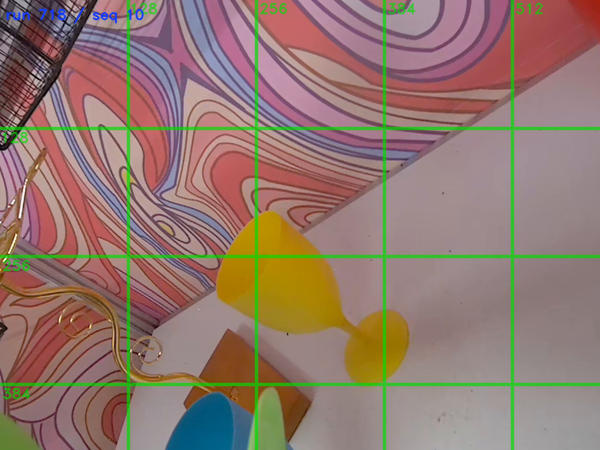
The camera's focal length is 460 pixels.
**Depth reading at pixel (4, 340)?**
74.9 cm.

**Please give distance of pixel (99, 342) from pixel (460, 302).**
73.3 cm.

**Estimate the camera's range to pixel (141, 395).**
79.1 cm.

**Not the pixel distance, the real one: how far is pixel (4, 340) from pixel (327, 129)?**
65.6 cm.

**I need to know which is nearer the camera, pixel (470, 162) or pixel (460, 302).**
Pixel (460, 302).

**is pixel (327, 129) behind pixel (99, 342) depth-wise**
No.

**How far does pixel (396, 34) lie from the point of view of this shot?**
53.0 cm.

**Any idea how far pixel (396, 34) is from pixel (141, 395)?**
67.4 cm.

